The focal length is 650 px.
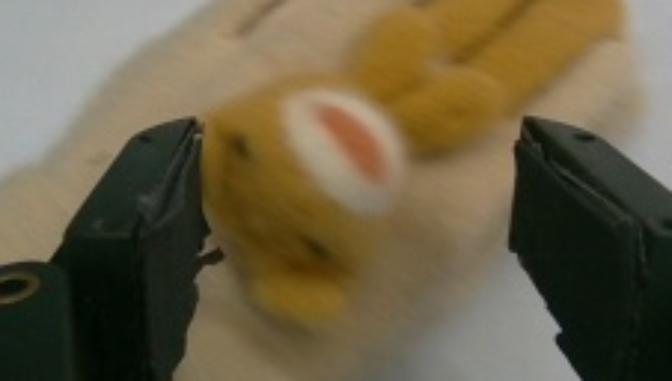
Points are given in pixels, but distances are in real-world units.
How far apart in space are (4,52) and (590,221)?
0.184 meters

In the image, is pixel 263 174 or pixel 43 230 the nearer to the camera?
pixel 263 174

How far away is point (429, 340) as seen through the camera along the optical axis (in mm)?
157

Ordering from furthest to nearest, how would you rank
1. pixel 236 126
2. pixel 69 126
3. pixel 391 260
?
pixel 69 126
pixel 391 260
pixel 236 126

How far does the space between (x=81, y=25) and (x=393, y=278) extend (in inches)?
5.41

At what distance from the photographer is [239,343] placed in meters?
0.123

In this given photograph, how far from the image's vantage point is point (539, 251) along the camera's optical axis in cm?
9.3

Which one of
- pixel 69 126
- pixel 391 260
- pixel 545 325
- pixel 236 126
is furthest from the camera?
pixel 69 126

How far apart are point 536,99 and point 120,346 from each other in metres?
0.122

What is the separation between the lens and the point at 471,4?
0.161 m

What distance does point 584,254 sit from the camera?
0.265ft

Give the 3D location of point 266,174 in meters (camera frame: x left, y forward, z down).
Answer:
(0.012, 0.106, -0.003)

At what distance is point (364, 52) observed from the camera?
146 mm

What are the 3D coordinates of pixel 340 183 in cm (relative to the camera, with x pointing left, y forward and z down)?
(-0.1, 10.7, -0.1)

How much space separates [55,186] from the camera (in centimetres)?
13.7

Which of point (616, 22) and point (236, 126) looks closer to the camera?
point (236, 126)

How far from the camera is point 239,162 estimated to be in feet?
0.320

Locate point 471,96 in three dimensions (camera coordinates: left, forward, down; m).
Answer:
(-0.028, 0.137, -0.020)

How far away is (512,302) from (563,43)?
66mm

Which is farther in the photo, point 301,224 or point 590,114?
point 590,114

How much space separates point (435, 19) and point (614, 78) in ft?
0.165

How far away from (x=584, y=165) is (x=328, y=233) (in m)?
0.042

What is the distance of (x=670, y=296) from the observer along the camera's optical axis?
71 mm
